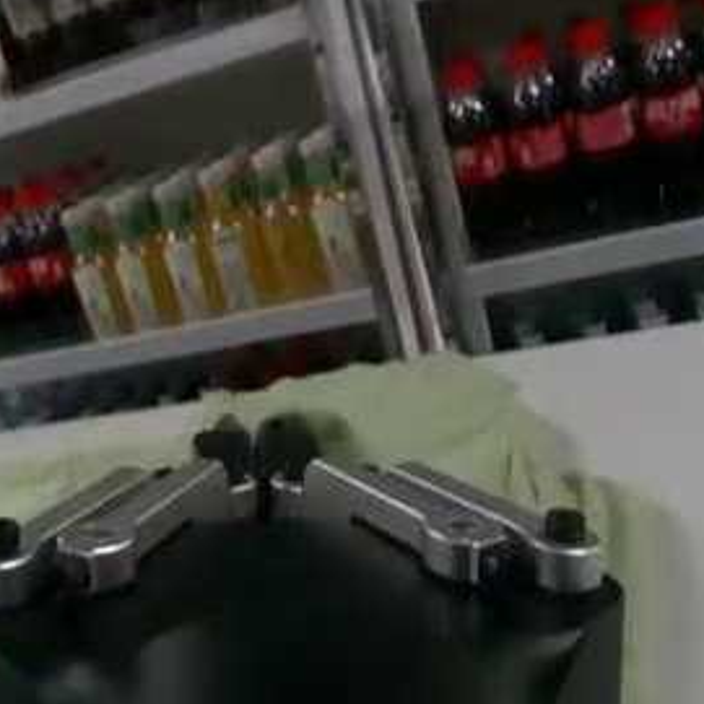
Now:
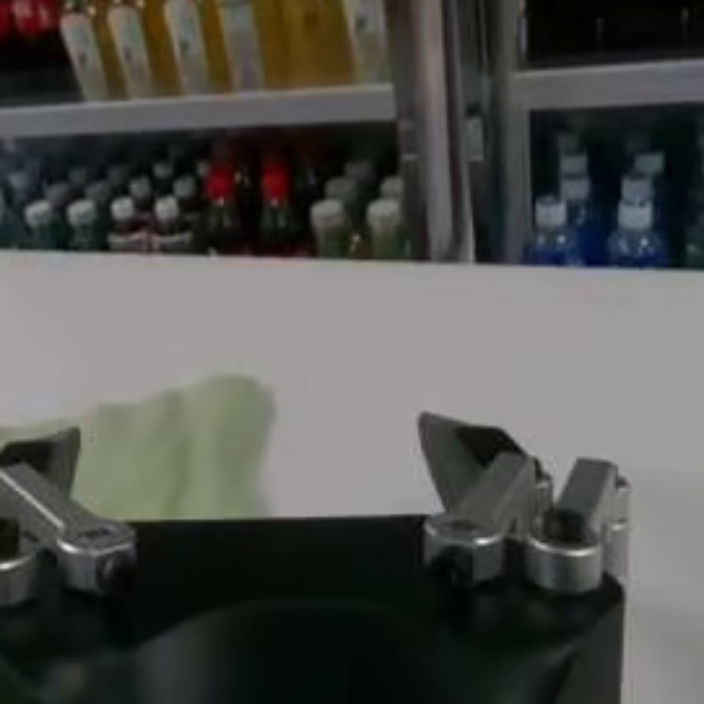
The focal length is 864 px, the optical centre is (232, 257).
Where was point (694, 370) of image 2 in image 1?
[638, 383]
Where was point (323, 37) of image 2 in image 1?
[302, 259]
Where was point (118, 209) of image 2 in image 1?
hidden
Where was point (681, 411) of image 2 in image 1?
[634, 404]
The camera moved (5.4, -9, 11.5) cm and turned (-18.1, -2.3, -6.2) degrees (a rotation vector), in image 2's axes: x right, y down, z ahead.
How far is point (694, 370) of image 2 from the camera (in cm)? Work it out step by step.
Match in image 1: (638, 383)
Lens distortion: small
Without the rotation = (638, 383) rotated by (18.1, 2.3, 6.2) degrees = (678, 154)
Disparity in y = 154 − 370 = -216 px
Pixels from centre = 154 − 257 = -103 px
Depth = (focal length × move down − pixels from centre × move ahead) ÷ disparity = (864 × (-9) − (-103) × 11.5) ÷ (-216) = (-7776 − (-1184.5)) ÷ (-216) = -6591.5 ÷ (-216) = 30.5 cm
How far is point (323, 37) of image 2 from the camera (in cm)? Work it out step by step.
Match in image 1: (302, 259)
Lens distortion: small
Without the rotation = (302, 259) rotated by (18.1, 2.3, 6.2) degrees = (356, -13)
Disparity in y = -13 − 37 = -50 px
Pixels from centre = -13 − 257 = -270 px
Depth = (focal length × move down − pixels from centre × move ahead) ÷ disparity = (864 × (-9) − (-270) × 11.5) ÷ (-50) = (-7776 − (-3105)) ÷ (-50) = -4671 ÷ (-50) = 93.4 cm
